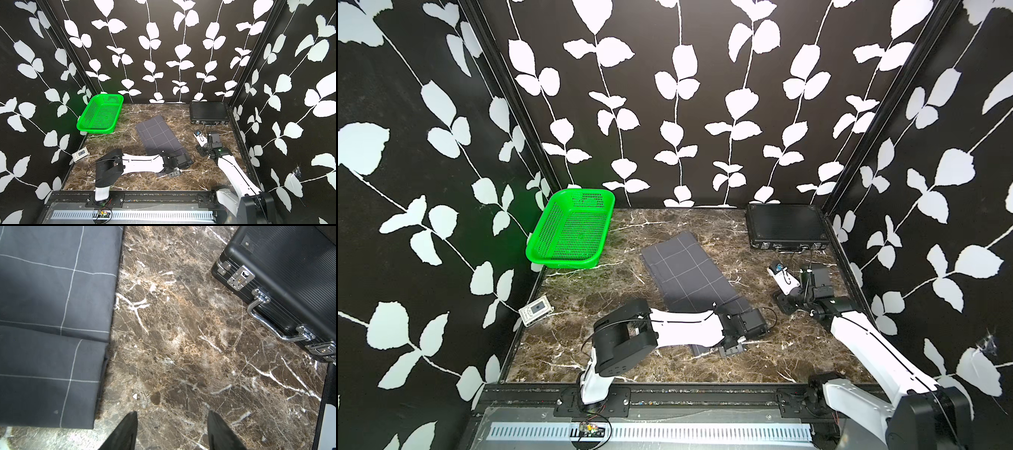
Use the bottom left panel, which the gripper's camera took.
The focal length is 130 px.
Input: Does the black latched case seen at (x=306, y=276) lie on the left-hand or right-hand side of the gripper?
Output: Confirmed: right.
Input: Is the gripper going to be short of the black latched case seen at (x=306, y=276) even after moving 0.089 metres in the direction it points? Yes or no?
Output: Yes
